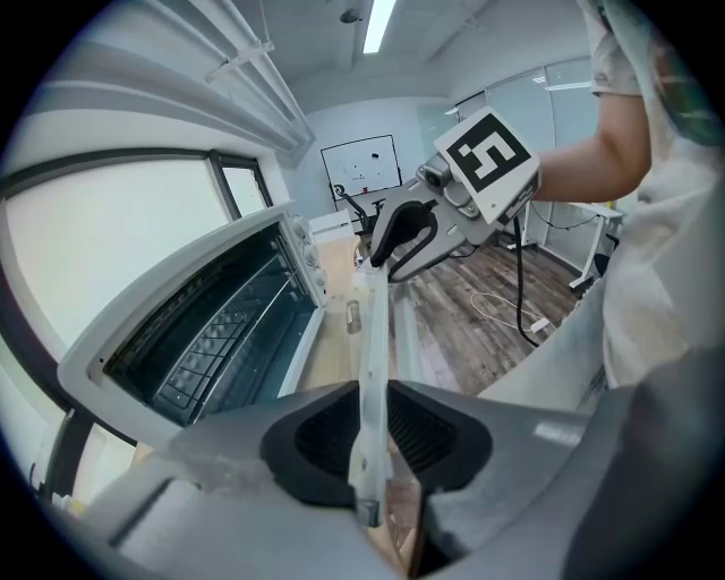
As for the surface at (419, 195) and the surface at (288, 377), the farther away is the surface at (288, 377).
The difference in camera distance, the surface at (354, 165) minus the surface at (487, 420), is 222 cm.
The surface at (477, 376) and the surface at (354, 165) are 299 cm apart.
Weighing the surface at (477, 376) against the surface at (301, 145) for camera distance, the nearer is the surface at (477, 376).
The range from the camera to the surface at (468, 335) is 105 cm.
The segment joining the surface at (301, 145) and the surface at (468, 335) has a length of 328 cm.
A string stretched from the surface at (288, 377) to the surface at (487, 420) would measure 29 cm.
